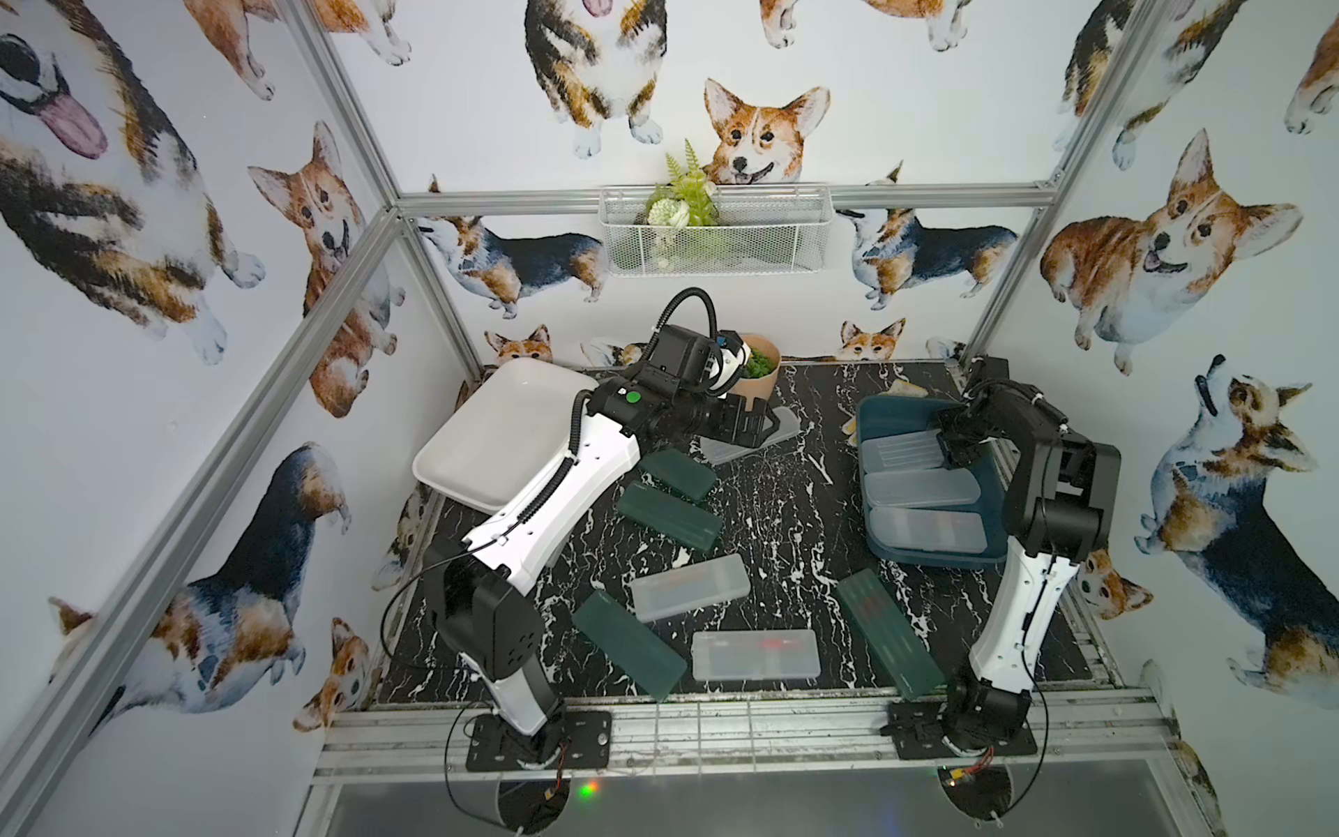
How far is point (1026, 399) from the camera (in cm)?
72.8
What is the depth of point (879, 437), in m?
1.06
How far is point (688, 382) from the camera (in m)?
0.61
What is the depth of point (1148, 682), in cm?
80.0
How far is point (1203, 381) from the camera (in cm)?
71.1
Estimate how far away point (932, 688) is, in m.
0.80
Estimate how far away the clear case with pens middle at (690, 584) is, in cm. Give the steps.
Real span: about 20.0 cm
Endpoints: (633, 600), (747, 569)
Span in pixels = sqrt((747 - 633)^2 + (600 - 569)^2) = 118 px
Focal length: about 520 px
Distance from the camera = focal length * real span / span in pixels = 520 * 20.0 / 118 = 88.1 cm
